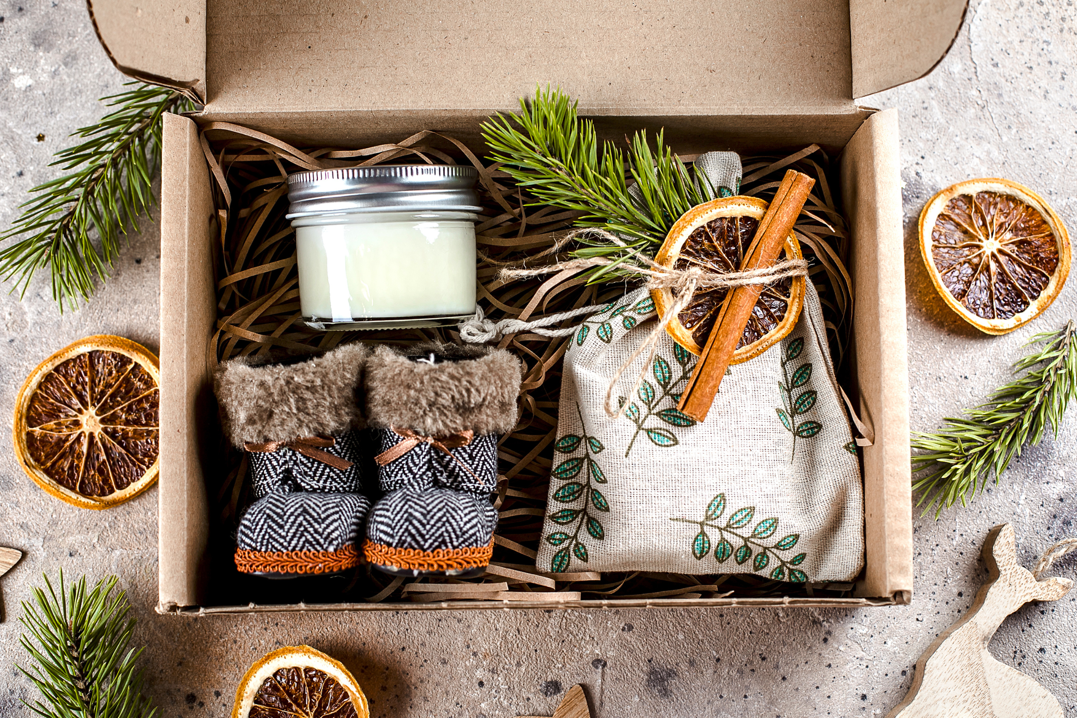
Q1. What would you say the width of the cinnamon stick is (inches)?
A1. The cinnamon stick measures 0.4 inches across.

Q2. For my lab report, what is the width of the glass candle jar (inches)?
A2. The physical width of the glass candle jar comes out to 2.6 inches.

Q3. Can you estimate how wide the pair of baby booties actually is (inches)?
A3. Side to side, the width of the pair of baby booties is about 3.8 inches.

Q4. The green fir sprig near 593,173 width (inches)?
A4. The green fir sprig near 593,173 measures 2.0 inches across.

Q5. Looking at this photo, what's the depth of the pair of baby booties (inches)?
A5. The z-distance from the camera to the pair of baby booties is 12.7 inches.

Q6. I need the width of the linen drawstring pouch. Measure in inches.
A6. The estimated width of the linen drawstring pouch is 4.8 inches.

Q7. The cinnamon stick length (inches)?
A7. Taking its longest dimension, the cinnamon stick measures about 3.9 inches.

